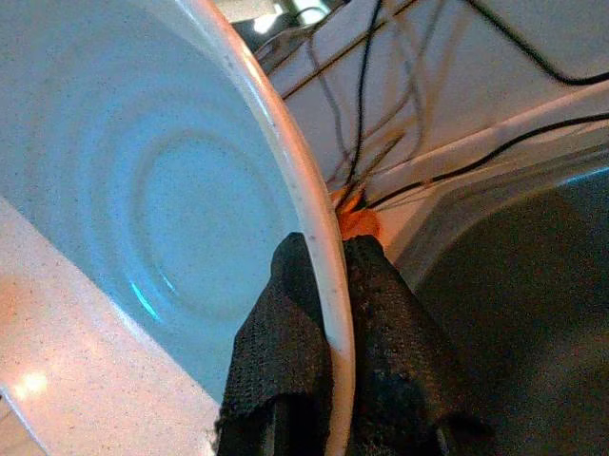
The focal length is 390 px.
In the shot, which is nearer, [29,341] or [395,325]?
[395,325]

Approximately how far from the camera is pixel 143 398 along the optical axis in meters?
0.154

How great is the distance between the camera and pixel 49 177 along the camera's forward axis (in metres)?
0.147

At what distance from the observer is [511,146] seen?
406 mm

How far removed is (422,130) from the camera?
1.502 ft

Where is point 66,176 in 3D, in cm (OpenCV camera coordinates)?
(-9.1, -1.9, 14.6)

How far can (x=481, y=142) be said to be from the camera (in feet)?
1.398

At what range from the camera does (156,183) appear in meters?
0.138

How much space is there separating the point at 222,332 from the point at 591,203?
318 mm

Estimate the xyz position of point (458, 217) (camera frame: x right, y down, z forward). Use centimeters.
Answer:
(14.8, -0.7, 36.4)

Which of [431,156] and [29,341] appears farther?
[431,156]

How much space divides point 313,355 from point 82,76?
0.115 m

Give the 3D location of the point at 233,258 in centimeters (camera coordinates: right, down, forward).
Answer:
(-2.4, 1.2, 13.1)

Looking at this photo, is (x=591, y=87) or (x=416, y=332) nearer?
(x=416, y=332)

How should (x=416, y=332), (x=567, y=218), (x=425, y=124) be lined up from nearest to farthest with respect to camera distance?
(x=416, y=332) < (x=567, y=218) < (x=425, y=124)

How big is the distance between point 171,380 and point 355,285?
0.380 feet

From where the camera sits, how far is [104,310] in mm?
161

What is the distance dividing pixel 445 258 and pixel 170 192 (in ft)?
0.848

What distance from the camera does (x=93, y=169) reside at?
0.144 m

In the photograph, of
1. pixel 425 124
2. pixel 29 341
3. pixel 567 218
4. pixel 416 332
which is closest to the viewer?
pixel 416 332

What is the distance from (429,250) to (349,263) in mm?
287

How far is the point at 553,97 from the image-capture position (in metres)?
0.371

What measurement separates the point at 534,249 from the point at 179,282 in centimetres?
30.8
